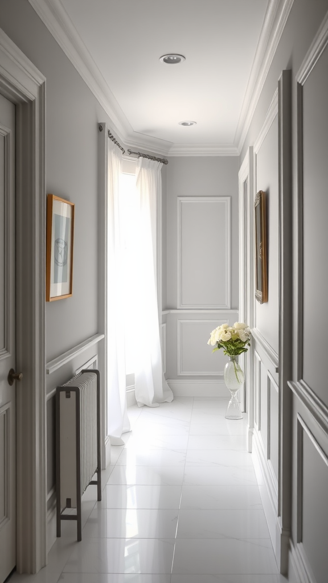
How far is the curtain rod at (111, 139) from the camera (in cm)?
447.3
